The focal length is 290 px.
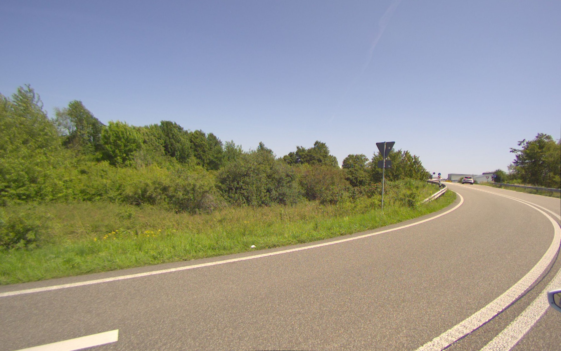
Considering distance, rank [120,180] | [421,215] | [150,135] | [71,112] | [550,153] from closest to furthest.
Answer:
[421,215] < [120,180] < [550,153] < [71,112] < [150,135]

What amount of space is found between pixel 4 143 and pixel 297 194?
21782mm

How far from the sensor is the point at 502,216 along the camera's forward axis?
1167 cm

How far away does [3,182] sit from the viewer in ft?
52.4

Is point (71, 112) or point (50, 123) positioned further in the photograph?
point (71, 112)

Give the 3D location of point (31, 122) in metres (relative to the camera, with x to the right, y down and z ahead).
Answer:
(-20.21, -4.25, 23.14)

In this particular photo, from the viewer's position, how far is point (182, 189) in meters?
16.8

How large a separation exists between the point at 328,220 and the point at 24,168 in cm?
1935

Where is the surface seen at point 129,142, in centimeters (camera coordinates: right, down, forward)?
(-2822, -623, 5308)

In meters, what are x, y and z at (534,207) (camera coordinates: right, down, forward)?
(13.23, 1.50, 15.13)

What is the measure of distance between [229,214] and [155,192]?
316 inches

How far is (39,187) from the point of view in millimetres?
17832

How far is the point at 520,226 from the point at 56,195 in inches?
929

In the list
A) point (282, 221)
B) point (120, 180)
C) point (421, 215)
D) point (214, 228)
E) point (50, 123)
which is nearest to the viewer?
point (214, 228)

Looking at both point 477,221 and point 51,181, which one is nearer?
point 477,221

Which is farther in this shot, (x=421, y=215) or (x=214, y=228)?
(x=421, y=215)

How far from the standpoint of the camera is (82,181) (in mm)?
19950

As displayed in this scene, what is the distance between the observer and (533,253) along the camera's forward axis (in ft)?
19.9

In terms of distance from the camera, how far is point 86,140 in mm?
60949

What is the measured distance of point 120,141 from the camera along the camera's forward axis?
51.7m

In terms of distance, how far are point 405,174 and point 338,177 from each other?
11.1m

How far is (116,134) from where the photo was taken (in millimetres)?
52432

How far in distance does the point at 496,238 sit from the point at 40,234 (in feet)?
36.0
